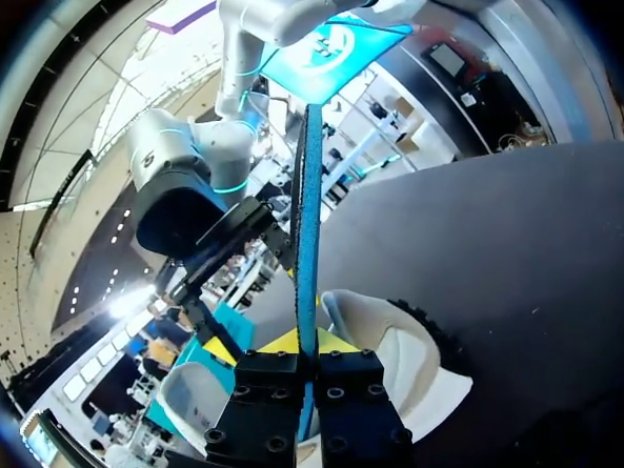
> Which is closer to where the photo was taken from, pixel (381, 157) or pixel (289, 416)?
pixel (289, 416)
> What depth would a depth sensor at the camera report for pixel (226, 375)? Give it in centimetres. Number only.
39
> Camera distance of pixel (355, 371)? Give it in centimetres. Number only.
7
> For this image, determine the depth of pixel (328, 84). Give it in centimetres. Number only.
115
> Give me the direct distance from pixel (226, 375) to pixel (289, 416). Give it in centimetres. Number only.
45
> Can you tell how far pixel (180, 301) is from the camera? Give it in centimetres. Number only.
18
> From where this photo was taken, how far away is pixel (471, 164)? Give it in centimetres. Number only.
30
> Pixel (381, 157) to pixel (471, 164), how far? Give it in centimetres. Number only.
430
